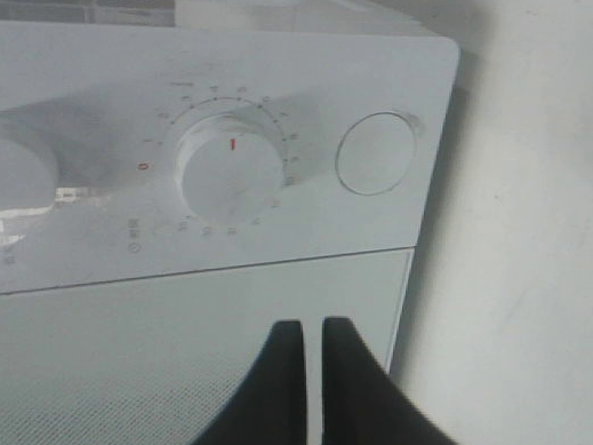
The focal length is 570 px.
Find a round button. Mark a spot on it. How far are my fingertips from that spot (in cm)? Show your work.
Where the fingertips would meet: pixel (301, 361), depth ≈ 12.0 cm
Round button: pixel (375, 153), depth ≈ 22.8 cm
Ahead = object depth − fingertip depth = 22.8 − 12.0 = 10.8 cm
Right of the fingertips ≈ 3.0 cm
Down from the fingertips ≈ -5.5 cm
Straight-line distance = √(ahead² + right² + down²) = √(10.8² + 3.0² + (-5.5)²) = 12.5 cm
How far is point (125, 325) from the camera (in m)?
0.232
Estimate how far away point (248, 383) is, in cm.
9.0
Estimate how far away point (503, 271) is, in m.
0.223
